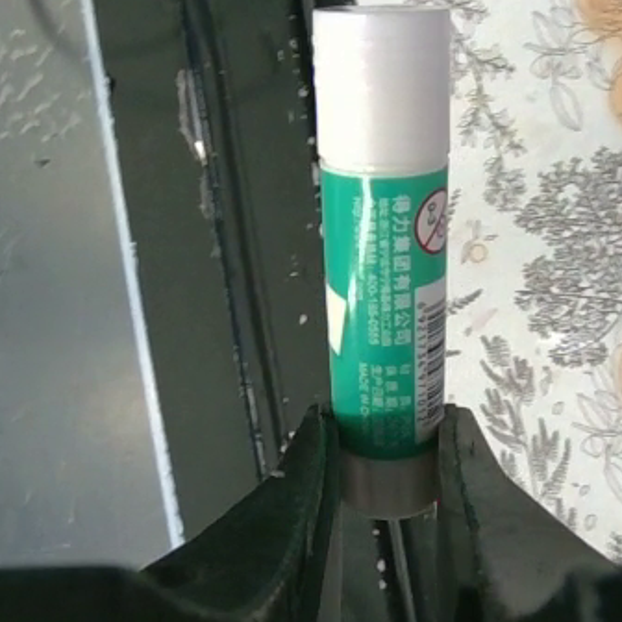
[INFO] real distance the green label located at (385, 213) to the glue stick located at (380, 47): 2.3 centimeters.
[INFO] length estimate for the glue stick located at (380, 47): 8.0 centimeters.
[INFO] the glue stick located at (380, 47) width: 1.8 centimeters.
